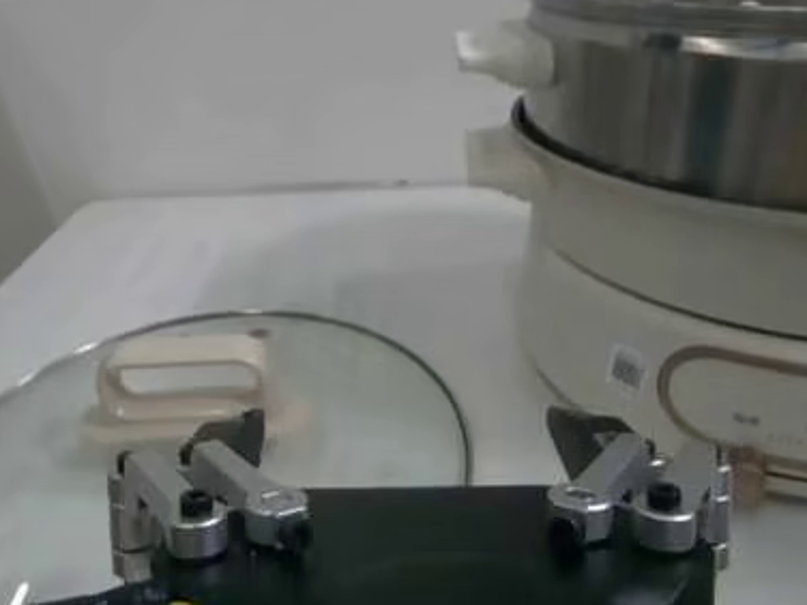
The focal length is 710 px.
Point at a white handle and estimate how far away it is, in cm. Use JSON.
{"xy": [200, 404], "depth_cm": 35.5}
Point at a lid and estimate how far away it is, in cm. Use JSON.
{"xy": [1, 543], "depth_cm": 32.7}
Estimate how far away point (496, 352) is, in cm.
45.1
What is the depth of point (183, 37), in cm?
66.3
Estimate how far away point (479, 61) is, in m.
0.34
